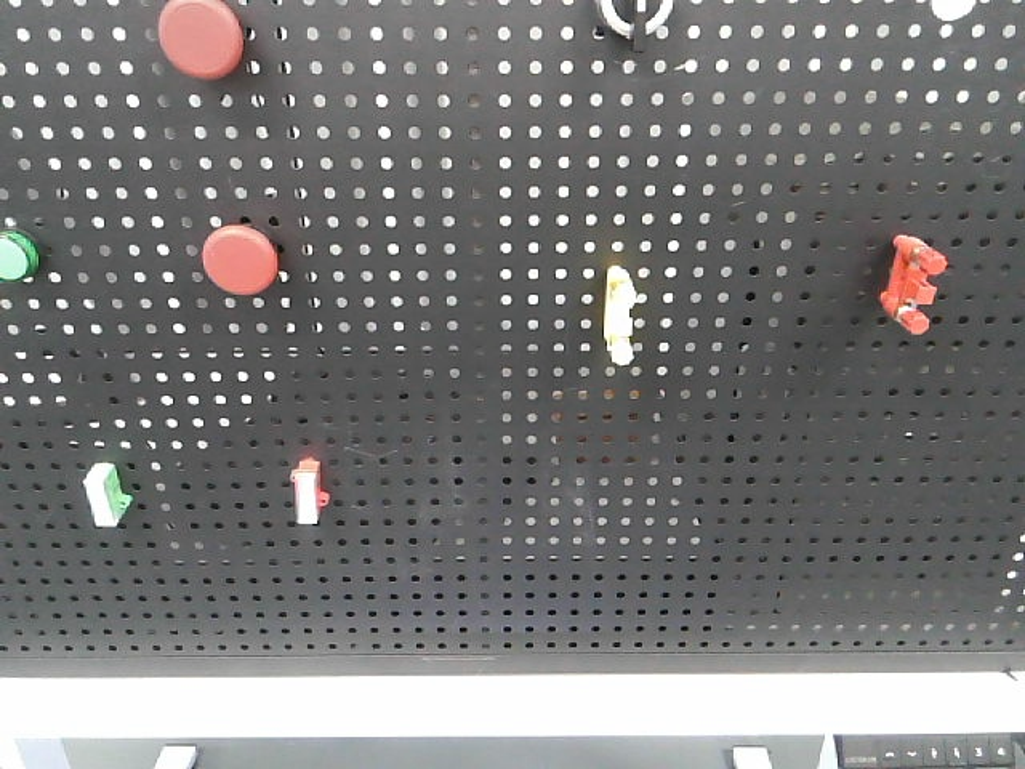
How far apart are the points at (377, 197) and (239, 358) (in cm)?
13.1
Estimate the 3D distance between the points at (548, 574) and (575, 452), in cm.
9.9
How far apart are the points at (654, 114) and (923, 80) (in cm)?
13.9
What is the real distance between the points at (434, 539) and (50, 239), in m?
0.290
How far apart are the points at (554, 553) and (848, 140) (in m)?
0.310
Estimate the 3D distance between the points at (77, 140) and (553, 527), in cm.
35.7
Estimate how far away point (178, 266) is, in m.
0.445
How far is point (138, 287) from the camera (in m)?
0.452
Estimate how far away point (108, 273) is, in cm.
44.6
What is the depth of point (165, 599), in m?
0.555
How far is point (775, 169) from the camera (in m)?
0.428
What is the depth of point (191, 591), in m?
0.551
